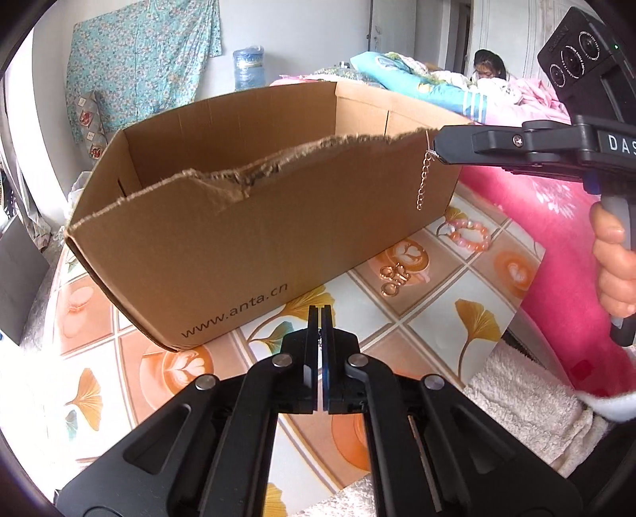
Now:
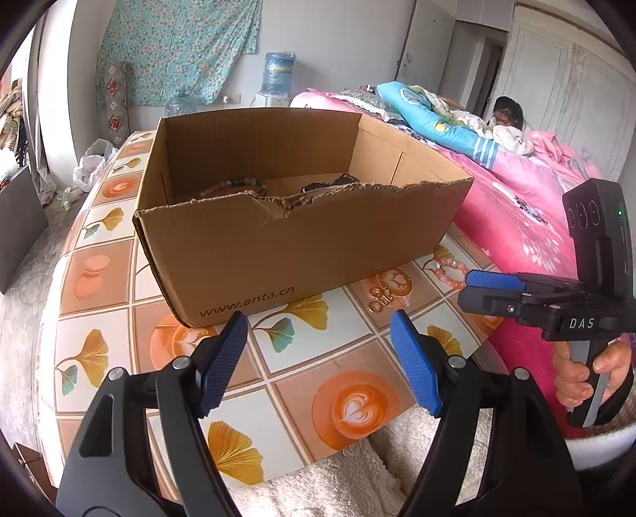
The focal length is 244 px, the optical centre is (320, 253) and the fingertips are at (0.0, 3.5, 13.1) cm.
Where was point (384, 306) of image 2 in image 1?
[401, 286]
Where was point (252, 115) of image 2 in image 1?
[216, 104]
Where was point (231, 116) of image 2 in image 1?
[193, 110]
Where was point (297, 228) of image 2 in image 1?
[268, 208]
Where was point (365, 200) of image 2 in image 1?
[351, 159]
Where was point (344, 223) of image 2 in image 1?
[328, 193]
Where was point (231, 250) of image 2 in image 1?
[189, 254]
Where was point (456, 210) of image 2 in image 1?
[460, 168]
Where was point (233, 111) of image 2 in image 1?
[195, 104]
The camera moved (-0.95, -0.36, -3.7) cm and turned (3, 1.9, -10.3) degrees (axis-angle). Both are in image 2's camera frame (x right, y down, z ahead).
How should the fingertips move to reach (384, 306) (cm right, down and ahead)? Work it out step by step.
Same point in image 1: (401, 286)
Lens distortion: small
With the camera's turn undone = (401, 286) rotated by (-3, -1.9, 10.3) degrees = (385, 312)
Parallax in y = 312 − 306 = 6 px, too small to triangulate
Depth ≈ 21.9 cm
Right of the camera ≈ 6.0 cm
Down from the camera ≈ 4.9 cm
Offset = (right, down, depth) − fingertips = (6.0, 4.9, 21.9) − (0.0, 3.5, 13.1) = (6.0, 1.4, 8.8) cm
Between the fingers? no
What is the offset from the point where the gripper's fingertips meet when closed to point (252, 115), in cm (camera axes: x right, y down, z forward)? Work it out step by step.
Same point in image 1: (216, 104)
Lens distortion: too large to triangulate
Depth ≈ 27.0 cm
Right of the camera ≈ -8.7 cm
Down from the camera ≈ -17.7 cm
Offset = (right, down, depth) − fingertips = (-8.7, -17.7, 27.0) − (0.0, 3.5, 13.1) = (-8.7, -21.2, 13.9) cm
Between the fingers? no
